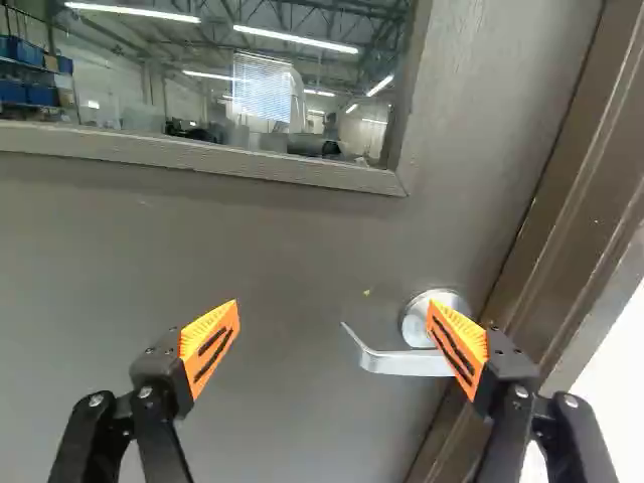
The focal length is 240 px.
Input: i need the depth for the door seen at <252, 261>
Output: 9.8 inches.
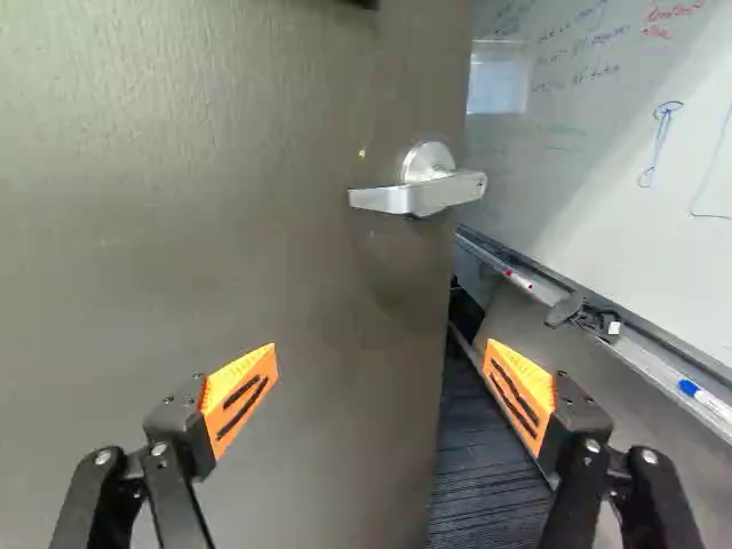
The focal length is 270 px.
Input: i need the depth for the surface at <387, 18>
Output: 9.3 inches.
